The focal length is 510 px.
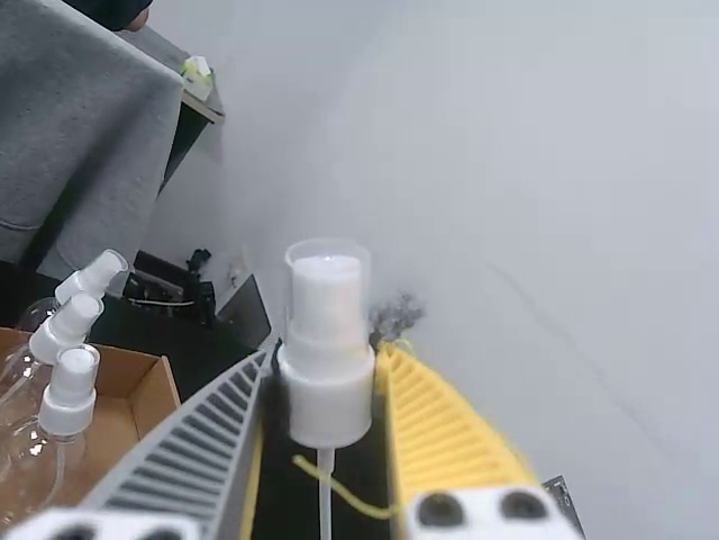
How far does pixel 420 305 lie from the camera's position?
1.027m

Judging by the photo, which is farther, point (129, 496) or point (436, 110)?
point (436, 110)

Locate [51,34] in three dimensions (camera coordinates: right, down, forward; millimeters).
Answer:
(-304, -236, 522)

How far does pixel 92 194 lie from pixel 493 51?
82.8 cm

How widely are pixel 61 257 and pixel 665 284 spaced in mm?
800

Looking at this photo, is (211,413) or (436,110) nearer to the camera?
(211,413)

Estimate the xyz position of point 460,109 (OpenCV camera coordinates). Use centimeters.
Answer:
(24.2, -33.0, 108.7)

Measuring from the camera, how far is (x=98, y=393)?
42.2 centimetres

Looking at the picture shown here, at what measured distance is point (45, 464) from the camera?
10.18 inches

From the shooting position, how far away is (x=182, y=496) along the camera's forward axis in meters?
0.079

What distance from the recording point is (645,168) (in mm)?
779

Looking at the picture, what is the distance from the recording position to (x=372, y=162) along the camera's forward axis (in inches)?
49.69

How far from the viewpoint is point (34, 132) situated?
0.574 meters

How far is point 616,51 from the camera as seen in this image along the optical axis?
34.08 inches

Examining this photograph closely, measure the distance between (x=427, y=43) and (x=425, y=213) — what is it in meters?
0.437

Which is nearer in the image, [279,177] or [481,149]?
[481,149]

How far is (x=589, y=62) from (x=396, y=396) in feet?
3.165

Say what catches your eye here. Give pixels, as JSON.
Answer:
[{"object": "dip tube", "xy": [324, 495]}]
